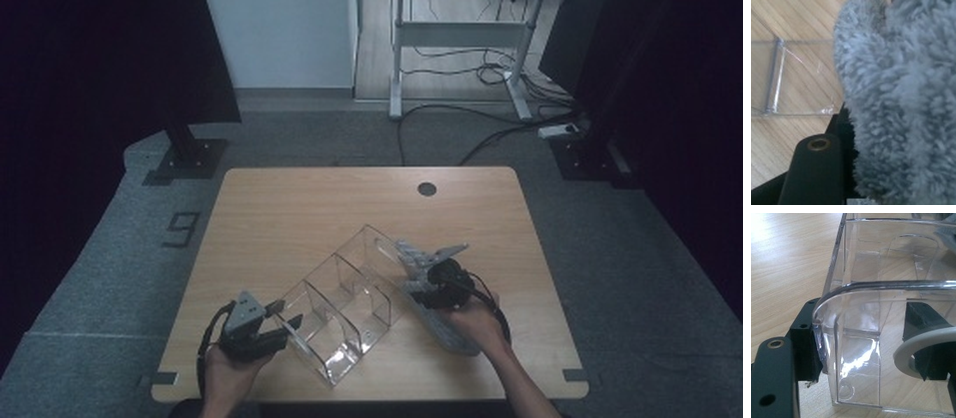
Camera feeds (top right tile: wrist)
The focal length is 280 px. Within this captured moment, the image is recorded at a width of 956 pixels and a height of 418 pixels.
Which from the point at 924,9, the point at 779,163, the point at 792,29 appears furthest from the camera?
the point at 792,29

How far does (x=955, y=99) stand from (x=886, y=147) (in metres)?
0.021

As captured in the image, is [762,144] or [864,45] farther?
[762,144]

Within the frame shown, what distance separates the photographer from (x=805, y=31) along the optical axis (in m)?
0.175

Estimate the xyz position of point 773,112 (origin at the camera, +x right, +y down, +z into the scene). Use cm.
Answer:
(-4.4, 0.5, 16.6)

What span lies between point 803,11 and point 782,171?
9.7 cm

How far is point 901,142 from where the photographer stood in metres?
0.069

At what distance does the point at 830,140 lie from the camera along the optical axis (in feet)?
0.259

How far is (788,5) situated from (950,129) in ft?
0.499

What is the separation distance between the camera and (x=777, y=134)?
162 mm

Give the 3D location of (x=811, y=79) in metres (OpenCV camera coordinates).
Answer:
(-0.024, -0.014, 0.166)

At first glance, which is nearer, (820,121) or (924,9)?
(924,9)

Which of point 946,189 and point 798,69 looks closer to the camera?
point 946,189

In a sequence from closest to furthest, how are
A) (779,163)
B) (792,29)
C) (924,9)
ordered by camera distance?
(924,9) → (779,163) → (792,29)

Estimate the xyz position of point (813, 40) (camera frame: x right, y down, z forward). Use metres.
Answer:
(-0.024, -0.038, 0.172)

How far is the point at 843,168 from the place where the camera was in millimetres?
70

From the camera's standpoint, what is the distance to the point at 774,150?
160 mm

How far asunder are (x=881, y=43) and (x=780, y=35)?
4.87 inches

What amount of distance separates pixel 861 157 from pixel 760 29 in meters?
0.137

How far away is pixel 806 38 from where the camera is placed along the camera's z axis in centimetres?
17.4

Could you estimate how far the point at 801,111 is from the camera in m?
0.162

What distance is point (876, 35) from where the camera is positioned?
7.0cm

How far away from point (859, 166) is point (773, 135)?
0.319 feet
